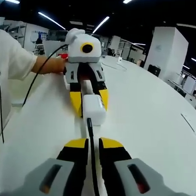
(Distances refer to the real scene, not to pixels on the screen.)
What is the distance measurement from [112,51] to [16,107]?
191.23 inches

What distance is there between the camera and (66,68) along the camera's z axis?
194mm

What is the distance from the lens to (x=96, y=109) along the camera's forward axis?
0.142 meters

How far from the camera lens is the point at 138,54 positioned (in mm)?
4813

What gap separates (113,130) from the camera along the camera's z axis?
15.7 centimetres

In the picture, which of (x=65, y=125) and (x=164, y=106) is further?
(x=164, y=106)

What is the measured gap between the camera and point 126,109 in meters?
0.227

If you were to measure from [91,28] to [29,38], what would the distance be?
4.037 metres

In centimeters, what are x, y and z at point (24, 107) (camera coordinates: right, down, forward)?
(-15.4, 1.9, 14.3)

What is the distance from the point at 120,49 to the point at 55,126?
21.188 feet

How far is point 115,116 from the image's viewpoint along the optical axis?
19.4 centimetres

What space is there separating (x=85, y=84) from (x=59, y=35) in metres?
6.703

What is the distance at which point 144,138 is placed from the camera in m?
0.153

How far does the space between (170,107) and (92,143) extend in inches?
15.85

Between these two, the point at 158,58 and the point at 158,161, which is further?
the point at 158,58

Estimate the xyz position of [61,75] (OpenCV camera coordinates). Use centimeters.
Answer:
(-13.5, -8.4, 31.4)

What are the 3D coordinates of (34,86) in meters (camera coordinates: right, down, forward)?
(-0.182, -0.032, 0.212)

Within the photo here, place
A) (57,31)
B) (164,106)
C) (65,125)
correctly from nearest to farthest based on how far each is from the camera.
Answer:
(65,125)
(164,106)
(57,31)

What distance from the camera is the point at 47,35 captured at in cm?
464.1

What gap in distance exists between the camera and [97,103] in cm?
15.2

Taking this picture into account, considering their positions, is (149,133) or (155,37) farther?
(155,37)

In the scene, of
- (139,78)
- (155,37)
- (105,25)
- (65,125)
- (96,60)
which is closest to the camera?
(65,125)

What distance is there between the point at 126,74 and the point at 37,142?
0.599 m
